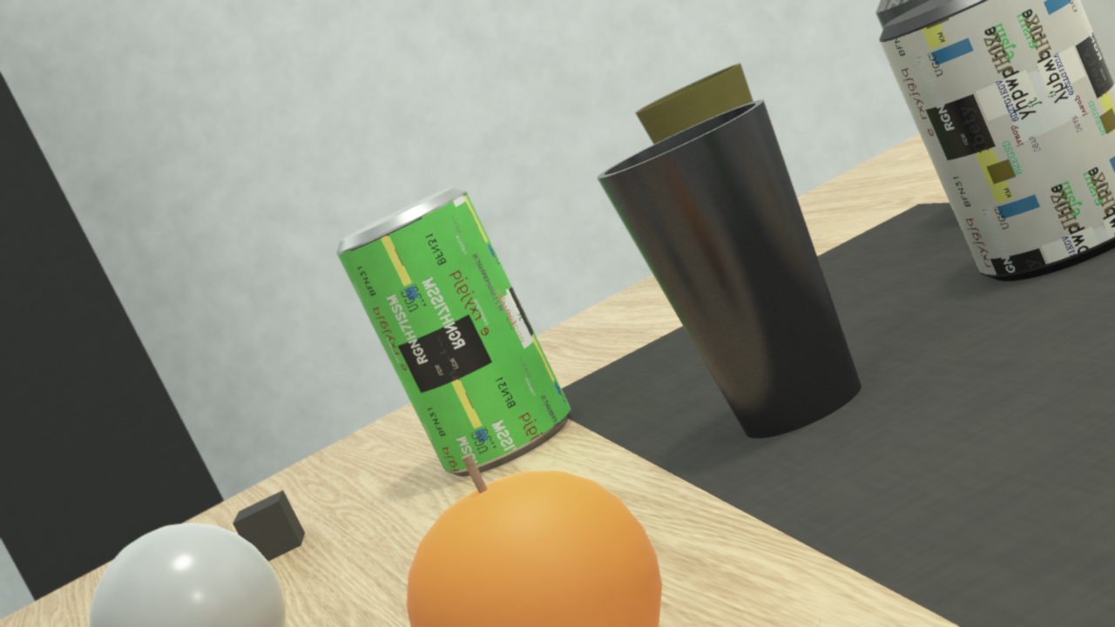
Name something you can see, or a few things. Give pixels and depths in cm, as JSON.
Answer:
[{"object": "can", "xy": [456, 332], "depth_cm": 69.1}, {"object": "cup", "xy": [739, 267], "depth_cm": 53.2}]

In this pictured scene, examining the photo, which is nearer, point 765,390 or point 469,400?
point 765,390

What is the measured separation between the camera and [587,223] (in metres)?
3.13

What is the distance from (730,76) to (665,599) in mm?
524

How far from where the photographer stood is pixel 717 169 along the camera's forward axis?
52.4cm

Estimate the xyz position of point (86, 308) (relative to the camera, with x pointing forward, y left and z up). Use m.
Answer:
(2.878, 0.873, 0.009)

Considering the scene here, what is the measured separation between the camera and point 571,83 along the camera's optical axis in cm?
307.5

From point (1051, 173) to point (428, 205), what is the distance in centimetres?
26.7

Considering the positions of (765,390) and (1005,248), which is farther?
(1005,248)

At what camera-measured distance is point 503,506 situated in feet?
1.26

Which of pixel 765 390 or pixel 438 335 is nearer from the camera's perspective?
pixel 765 390

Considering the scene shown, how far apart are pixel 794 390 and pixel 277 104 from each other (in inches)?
107.15

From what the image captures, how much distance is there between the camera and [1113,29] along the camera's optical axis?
2441 mm

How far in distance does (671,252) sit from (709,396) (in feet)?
0.42

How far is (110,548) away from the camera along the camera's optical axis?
289.2 cm

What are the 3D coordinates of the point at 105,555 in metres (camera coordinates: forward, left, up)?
(2.890, 0.840, -0.450)

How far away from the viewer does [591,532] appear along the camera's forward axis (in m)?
0.38

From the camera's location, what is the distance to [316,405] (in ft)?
10.72
